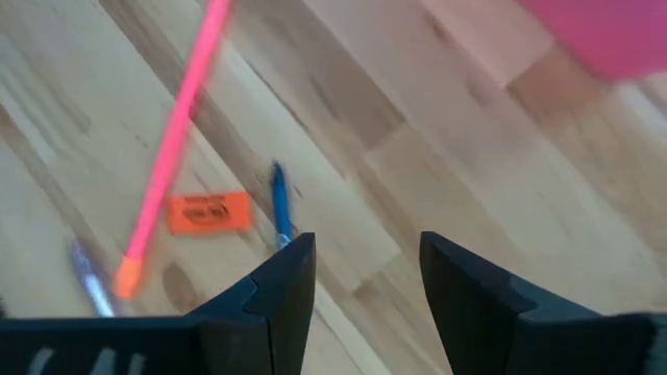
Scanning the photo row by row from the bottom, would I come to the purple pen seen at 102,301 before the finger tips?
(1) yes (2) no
1
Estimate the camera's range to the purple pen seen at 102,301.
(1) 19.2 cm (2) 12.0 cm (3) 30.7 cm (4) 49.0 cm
1
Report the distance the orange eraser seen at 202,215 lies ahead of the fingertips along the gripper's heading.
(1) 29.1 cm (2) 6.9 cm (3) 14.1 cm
2
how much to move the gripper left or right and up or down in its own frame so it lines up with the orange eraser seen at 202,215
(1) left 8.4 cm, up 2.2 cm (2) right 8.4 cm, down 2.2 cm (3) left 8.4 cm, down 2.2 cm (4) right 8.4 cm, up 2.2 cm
3
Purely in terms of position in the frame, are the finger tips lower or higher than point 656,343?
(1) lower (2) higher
2
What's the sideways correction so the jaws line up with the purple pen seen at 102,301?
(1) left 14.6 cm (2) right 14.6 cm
1
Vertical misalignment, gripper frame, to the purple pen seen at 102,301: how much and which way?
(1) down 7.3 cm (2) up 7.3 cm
1
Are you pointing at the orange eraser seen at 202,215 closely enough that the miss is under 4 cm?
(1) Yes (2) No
2
